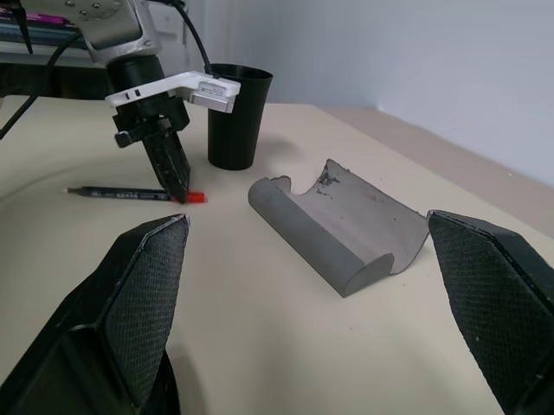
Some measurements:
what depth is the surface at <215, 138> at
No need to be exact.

42 cm

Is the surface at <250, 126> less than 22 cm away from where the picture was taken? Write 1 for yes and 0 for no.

0

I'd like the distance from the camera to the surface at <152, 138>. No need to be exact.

31 cm

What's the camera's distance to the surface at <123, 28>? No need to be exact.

28 cm

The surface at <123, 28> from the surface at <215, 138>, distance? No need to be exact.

17 cm

